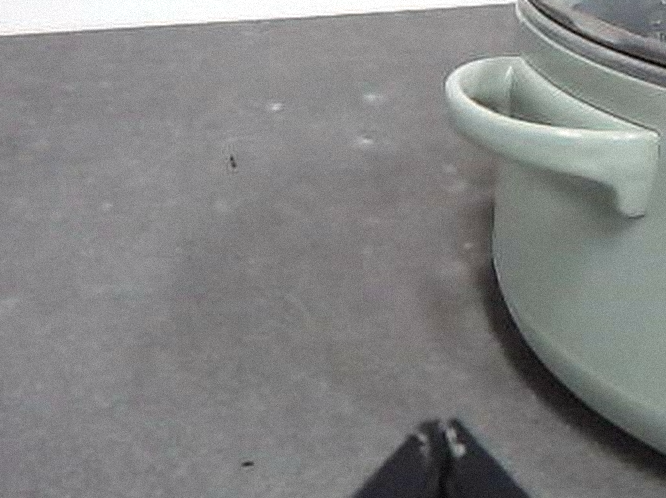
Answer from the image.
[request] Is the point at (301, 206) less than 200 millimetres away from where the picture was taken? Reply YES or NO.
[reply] NO
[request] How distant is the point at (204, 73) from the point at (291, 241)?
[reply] Looks like 262 millimetres.
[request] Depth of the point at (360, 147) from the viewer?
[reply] That's 527 millimetres.
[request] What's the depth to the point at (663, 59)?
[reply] Its depth is about 220 millimetres.
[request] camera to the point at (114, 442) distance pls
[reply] The depth is 318 millimetres.
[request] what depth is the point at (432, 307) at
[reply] The point at (432, 307) sits about 376 millimetres away.
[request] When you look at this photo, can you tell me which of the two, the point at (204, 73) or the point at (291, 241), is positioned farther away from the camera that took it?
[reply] I think the point at (204, 73).
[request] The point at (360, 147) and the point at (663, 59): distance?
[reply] Just about 315 millimetres.
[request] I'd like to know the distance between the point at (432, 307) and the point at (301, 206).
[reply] Around 117 millimetres.
